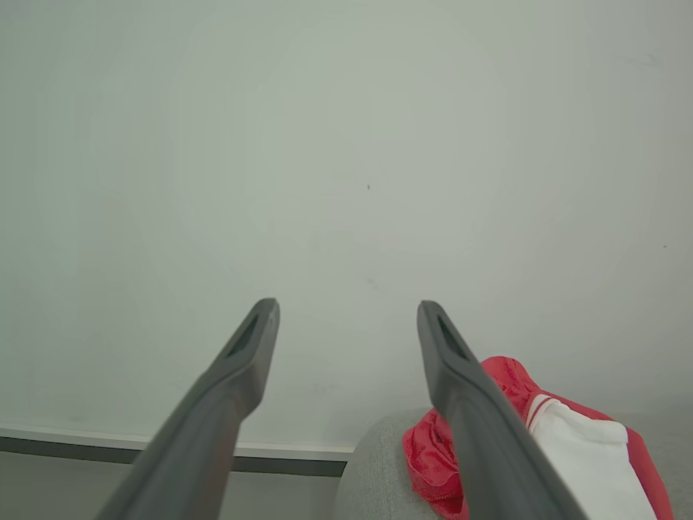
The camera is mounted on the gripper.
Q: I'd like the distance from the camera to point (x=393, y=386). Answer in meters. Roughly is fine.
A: The camera is 0.67 m from point (x=393, y=386).
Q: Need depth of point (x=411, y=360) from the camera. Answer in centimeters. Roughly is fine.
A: The camera is 66 cm from point (x=411, y=360).
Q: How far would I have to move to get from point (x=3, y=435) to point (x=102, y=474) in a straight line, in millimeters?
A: I'd say 219 mm.
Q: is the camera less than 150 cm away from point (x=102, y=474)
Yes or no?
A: yes
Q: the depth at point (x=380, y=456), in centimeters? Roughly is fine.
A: Close to 37 cm.
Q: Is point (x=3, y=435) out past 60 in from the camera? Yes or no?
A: no
